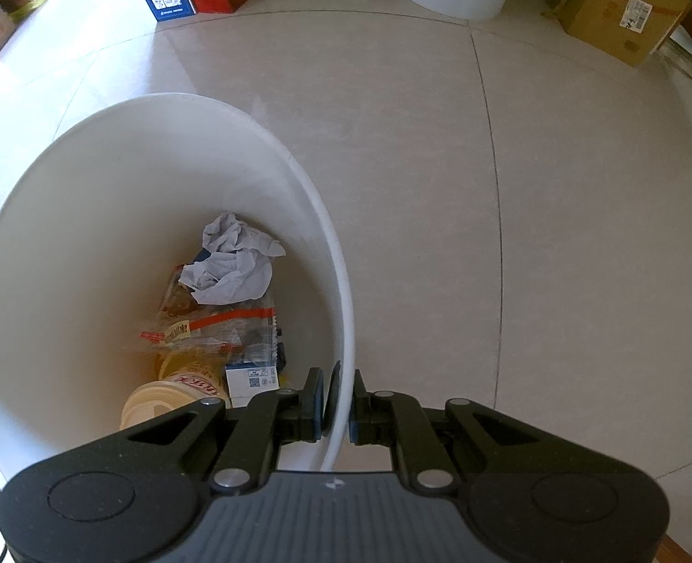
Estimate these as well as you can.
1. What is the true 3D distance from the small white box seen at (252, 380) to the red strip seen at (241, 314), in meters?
Roughly 0.054m
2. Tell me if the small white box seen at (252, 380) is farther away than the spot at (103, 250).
Yes
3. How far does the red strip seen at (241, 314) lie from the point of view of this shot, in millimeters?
Roughly 270mm
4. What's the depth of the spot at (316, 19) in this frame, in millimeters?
Roughly 489mm
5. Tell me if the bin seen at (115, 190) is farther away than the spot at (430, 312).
No
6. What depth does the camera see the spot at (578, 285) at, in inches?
Roughly 15.5in
